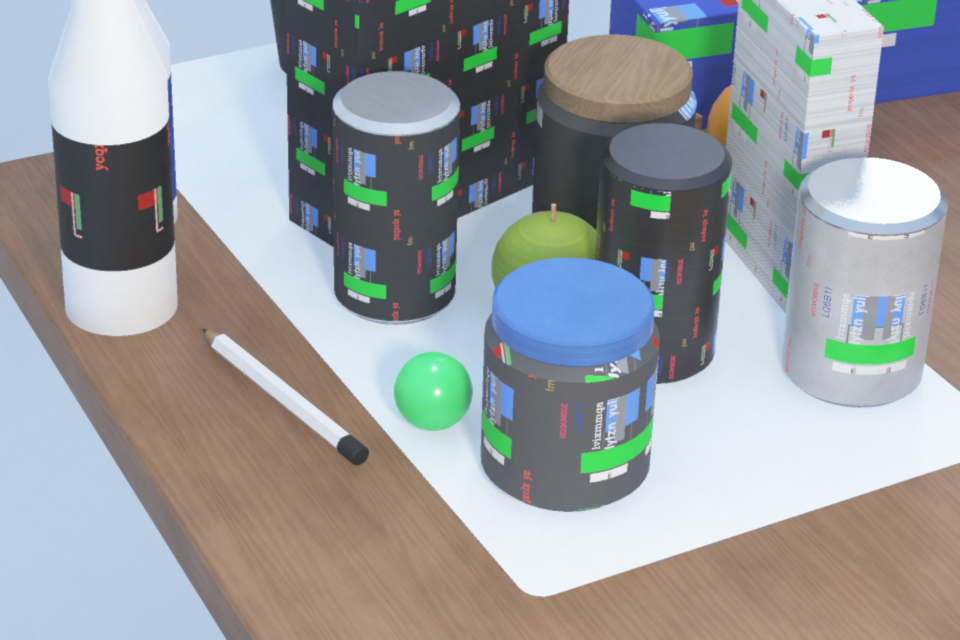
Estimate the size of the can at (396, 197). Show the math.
True span ≈ 13.4 cm
Endpoints: (396, 71), (396, 324)
Span in pixels = 324 - 71 = 253 px
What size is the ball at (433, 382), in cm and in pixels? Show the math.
True span ≈ 3.9 cm
Endpoints: (433, 352), (433, 430)
Span in pixels = 430 - 352 = 78 px
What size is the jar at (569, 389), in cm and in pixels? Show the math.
True span ≈ 12.2 cm
Endpoints: (565, 511), (574, 258)
Span in pixels = sqrt((574 - 565)^2 + (511 - 258)^2) = 253 px
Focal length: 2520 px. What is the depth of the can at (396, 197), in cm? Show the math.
Distance = focal length * true span / span in pixels = 2520 * 13.4 / 253 = 133.5 cm
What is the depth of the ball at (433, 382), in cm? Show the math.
Distance = focal length * true span / span in pixels = 2520 * 3.9 / 78 = 126.0 cm
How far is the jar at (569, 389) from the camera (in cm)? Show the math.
Distance = focal length * true span / span in pixels = 2520 * 12.2 / 253 = 121.5 cm
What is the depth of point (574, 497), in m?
1.20
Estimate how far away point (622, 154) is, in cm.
126.4
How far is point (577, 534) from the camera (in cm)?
120.1
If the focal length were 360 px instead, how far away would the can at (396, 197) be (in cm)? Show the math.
Distance = focal length * true span / span in pixels = 360 * 13.4 / 253 = 19.1 cm
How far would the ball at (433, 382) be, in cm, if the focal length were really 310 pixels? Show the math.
Distance = focal length * true span / span in pixels = 310 * 3.9 / 78 = 15.5 cm
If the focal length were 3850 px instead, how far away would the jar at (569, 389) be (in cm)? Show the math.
Distance = focal length * true span / span in pixels = 3850 * 12.2 / 253 = 185.7 cm
